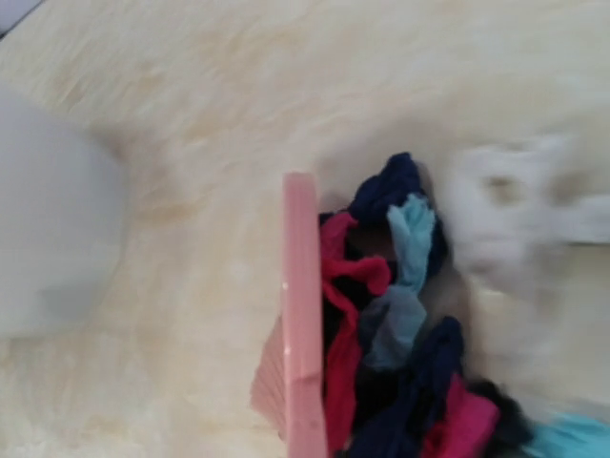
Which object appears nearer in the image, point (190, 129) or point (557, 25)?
point (557, 25)

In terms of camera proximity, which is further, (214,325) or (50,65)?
(50,65)

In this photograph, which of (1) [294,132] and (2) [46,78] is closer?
(1) [294,132]

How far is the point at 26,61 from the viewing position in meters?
0.54

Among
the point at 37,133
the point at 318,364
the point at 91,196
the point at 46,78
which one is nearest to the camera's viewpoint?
the point at 318,364

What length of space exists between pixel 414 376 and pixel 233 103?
0.20m

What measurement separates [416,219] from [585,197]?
0.07m

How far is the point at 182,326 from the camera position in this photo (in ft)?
0.91

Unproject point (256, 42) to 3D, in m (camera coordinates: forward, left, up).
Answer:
(0.294, 0.027, 0.117)

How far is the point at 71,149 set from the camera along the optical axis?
30.0 cm

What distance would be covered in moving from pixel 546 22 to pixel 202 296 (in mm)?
224

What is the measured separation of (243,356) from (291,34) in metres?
0.19

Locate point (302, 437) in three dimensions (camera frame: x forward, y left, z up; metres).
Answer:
(0.117, -0.001, -0.053)

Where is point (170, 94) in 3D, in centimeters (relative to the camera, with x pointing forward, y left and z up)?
(33.4, 9.3, 9.6)

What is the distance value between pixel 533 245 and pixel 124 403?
0.837 feet

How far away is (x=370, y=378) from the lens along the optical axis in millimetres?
186

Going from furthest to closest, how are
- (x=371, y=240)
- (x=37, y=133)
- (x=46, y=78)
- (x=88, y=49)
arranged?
(x=46, y=78)
(x=88, y=49)
(x=37, y=133)
(x=371, y=240)

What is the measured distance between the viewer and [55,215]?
278mm

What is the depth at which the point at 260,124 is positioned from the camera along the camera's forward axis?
0.28 meters

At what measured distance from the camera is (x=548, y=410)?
0.530 ft

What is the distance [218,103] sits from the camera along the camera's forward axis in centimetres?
30.1

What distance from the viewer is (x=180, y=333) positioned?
0.28 meters

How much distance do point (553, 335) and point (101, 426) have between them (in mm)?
280
